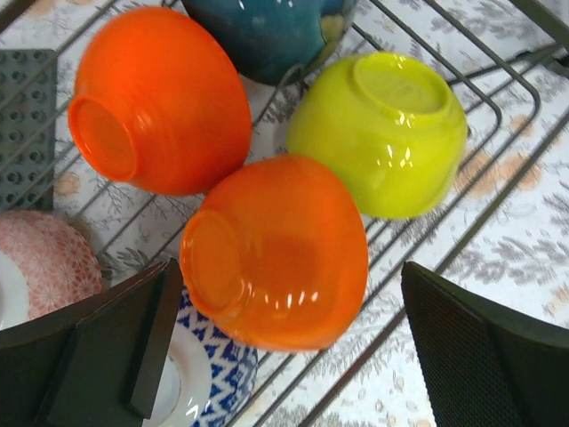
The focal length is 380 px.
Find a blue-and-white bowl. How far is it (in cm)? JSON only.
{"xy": [207, 382], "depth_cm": 21.9}
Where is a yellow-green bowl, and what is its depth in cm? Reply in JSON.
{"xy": [377, 122], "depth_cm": 19.8}
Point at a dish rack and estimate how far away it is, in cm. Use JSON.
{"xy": [275, 362], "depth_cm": 28.9}
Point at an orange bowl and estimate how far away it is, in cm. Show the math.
Location: (160, 108)
Endpoints: (77, 75), (251, 127)
Apparent span = sqrt((251 - 77)^2 + (127 - 75)^2) = 182 px
True span ≈ 9.3 cm
Distance from the camera = focal length * true span / apparent span = 380 * 9.3 / 182 = 19.4 cm
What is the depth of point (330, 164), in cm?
21.1
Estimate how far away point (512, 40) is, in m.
0.317
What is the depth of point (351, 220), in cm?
18.9
